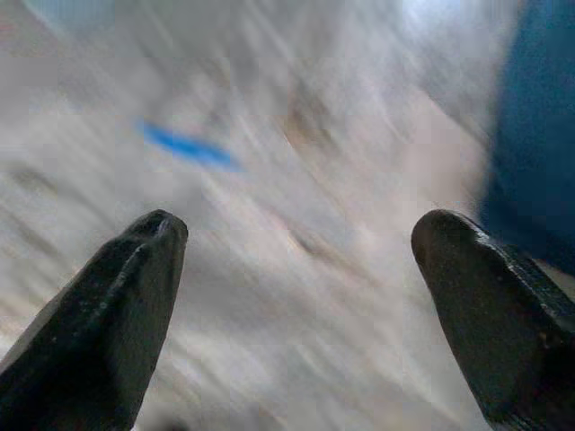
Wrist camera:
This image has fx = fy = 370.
> Depth estimate for the point at <284, 65>, please. (Unit: inches)
The camera is 35.6 in from the point at <284, 65>.
> Tell me which of the point at <196, 57> and the point at <434, 239> sits nearer to the lens.
The point at <434, 239>.
> Range to the point at <449, 150>? (Unit: inches)
The point at <449, 150> sits about 34.5 in away.
> which is nearer, the point at <338, 19> or the point at <299, 156>
The point at <299, 156> is closer to the camera.
> The point at <311, 188> to the point at <284, 65>, how far? (Unit: inches)
~13.3 in
> camera to the point at <311, 188> distance pls
(Unit: inches)
It's about 31.3 in away.
> Find the distance between the point at <299, 156> and the point at <338, 19>. (Unit: inches)
I'd say 16.9 in.
> Could you work out the distance between the point at <196, 57> and the point at <434, 239>? (Unit: inches)
Around 36.6 in, point to point.
